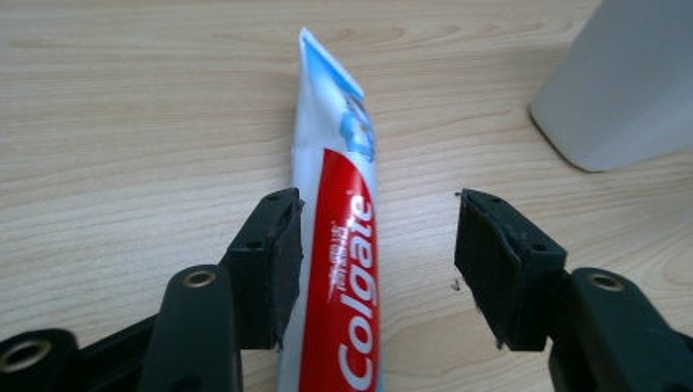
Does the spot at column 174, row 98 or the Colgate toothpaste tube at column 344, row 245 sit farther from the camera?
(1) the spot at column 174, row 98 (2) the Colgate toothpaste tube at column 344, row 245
1

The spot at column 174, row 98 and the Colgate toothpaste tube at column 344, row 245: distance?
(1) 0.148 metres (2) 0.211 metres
1

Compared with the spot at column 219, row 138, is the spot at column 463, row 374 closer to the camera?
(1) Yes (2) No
1

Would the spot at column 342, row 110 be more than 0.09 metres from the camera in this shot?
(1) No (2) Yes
2

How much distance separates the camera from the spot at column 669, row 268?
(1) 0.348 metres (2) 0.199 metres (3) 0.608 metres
2

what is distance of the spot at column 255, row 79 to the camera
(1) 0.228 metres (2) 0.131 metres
1

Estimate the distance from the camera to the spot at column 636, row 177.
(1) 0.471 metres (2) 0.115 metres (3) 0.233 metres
3

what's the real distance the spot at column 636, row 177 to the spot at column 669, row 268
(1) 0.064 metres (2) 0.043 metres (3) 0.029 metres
1

